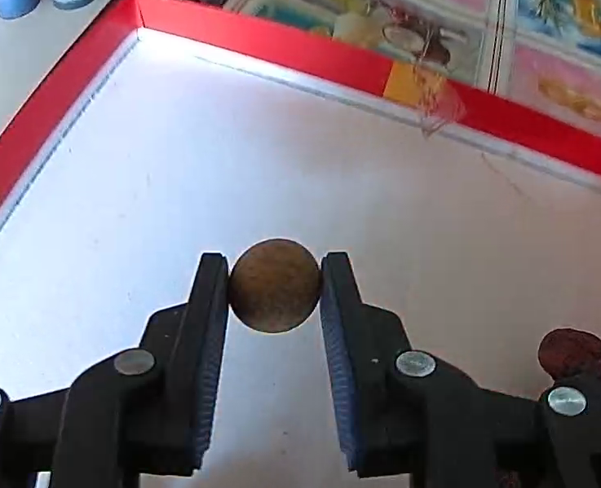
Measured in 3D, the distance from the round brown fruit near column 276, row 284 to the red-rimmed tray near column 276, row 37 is 5.3 inches.
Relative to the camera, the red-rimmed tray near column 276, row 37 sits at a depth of 8.1 inches.
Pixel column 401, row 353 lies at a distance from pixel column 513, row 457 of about 1.1 inches.
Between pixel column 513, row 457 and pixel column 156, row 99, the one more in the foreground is pixel column 513, row 457.
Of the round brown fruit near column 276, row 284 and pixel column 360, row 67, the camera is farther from pixel column 360, row 67.
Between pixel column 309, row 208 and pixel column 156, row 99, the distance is 3.3 inches.
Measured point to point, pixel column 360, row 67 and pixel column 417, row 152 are 1.8 inches apart.
